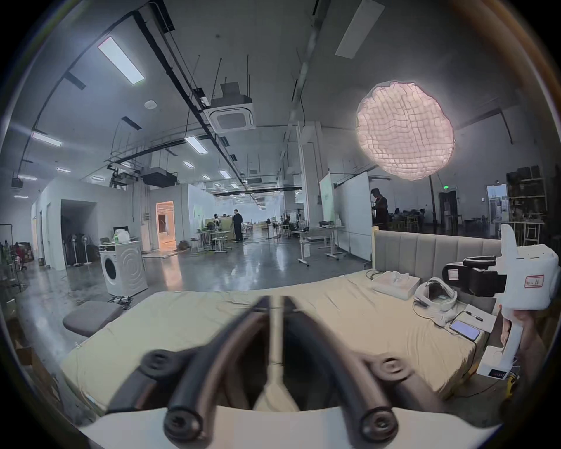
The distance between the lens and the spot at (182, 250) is 623 cm.
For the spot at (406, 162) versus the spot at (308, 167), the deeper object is the spot at (308, 167).
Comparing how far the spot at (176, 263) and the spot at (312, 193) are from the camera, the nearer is the spot at (176, 263).
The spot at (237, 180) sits 789 cm from the camera.
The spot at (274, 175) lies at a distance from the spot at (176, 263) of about 601 cm.
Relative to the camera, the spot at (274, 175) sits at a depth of 815 cm.
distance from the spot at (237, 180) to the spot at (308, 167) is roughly 362 cm
